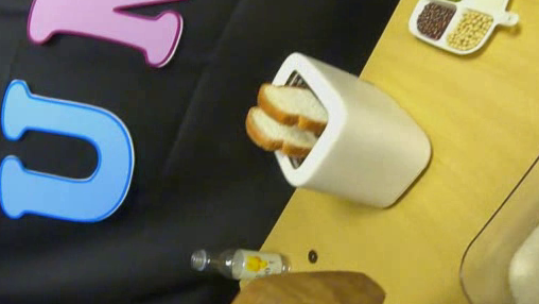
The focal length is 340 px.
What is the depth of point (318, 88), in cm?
39.5
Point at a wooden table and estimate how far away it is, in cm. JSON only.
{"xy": [502, 131], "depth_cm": 31.0}
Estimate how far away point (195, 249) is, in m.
0.808
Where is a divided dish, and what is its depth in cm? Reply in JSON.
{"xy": [459, 9], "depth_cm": 35.5}
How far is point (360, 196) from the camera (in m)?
0.416
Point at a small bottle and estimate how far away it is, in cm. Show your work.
Location: (242, 263)
Endpoints: (191, 265), (289, 265)
Size in the image = 289 − 191 = 98 px
Physical size ≈ 18.7 cm
Distance from the camera = focal length × physical size / size in the image = 340 × 18.7 / 98 = 64.9 cm
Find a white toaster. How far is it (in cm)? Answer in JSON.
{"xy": [359, 141], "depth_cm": 35.6}
